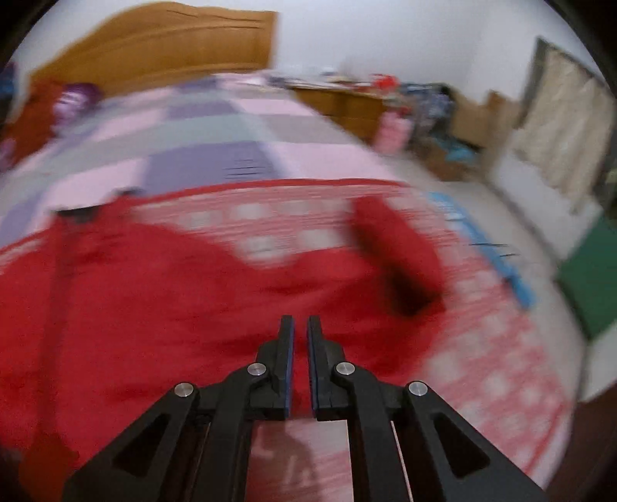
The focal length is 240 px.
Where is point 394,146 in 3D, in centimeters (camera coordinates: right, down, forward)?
(81.1, -100.5, 181.9)

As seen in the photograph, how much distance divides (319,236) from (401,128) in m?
1.929

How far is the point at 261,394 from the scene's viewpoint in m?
0.066

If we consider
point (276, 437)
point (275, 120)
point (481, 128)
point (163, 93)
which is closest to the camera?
point (276, 437)

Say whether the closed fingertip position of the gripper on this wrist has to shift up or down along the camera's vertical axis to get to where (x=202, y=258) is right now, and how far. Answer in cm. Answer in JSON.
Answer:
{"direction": "up", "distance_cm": 3.9}

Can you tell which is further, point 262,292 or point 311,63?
point 311,63

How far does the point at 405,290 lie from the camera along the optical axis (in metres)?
0.238

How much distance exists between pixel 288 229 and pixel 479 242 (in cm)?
70.1

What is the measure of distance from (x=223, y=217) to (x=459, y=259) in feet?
1.402

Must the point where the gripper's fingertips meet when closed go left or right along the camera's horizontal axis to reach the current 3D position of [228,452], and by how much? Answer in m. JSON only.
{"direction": "left", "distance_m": 0.018}

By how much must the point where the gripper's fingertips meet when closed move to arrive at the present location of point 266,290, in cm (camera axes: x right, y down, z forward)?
(-3.6, -0.8, 9.5)

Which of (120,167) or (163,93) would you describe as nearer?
(120,167)

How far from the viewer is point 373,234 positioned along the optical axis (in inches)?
11.02

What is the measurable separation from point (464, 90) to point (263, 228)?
328.9 cm

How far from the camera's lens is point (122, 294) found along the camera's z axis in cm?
18.6

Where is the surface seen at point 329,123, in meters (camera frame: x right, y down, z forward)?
(0.104, -0.520, 0.800)

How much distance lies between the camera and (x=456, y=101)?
63.89 inches

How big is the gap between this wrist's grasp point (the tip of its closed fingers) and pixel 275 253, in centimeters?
19.3

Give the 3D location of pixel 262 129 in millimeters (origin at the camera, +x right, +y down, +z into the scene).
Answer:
(-121, -399, 642)

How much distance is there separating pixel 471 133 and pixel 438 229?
2.527m

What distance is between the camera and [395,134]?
5.705 ft

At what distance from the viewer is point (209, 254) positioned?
243 mm

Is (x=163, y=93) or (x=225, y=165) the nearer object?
(x=225, y=165)

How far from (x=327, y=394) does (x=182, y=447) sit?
0.045m

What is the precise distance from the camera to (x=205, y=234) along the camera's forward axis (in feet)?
1.037

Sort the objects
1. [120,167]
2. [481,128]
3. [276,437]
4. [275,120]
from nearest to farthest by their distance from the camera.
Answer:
[276,437] < [120,167] < [275,120] < [481,128]

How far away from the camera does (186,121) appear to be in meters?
0.641
